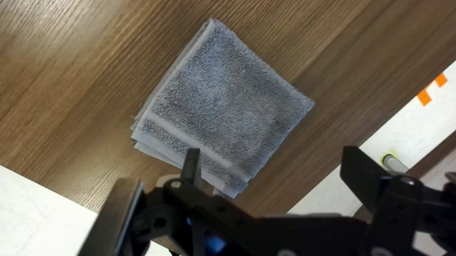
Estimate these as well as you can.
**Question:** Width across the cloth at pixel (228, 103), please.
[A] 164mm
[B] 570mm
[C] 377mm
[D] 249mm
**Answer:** A

